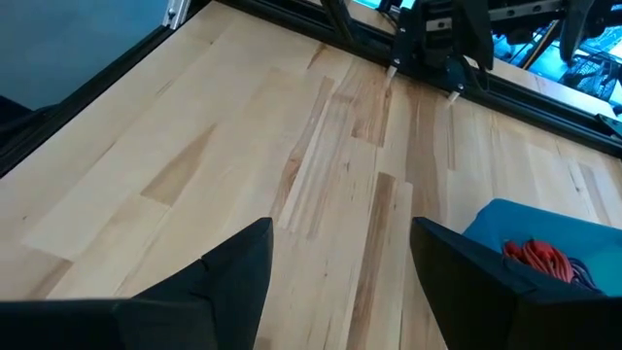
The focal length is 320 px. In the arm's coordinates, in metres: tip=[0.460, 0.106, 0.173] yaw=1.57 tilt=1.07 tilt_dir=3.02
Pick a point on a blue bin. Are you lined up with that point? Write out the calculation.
Blue bin: at (508, 222)
Where the gripper would land, going straight down: (280, 344)
Error right in the image ≈ 0.198 m
Error up in the image ≈ 0.101 m
Image right, in the arm's axes = (cos(yaw), sin(yaw)) = (cos(1.57), sin(1.57)) = (0.001, 1.000)
Image up, in the arm's axes = (-sin(yaw), cos(yaw)) = (-1.000, 0.001)
Move = error right × image right + error up × image up = 0.198 × (0.001, 1.000) + 0.101 × (-1.000, 0.001) = (-0.101, 0.198) m
Target = tip + move = (0.460, 0.106) + (-0.101, 0.198) = (0.359, 0.304) m
Length of the move = √((-0.101)² + 0.198²) = 0.222 m
Lined up (within 0.02 m)? 0.222 ≥ 0.02, so no
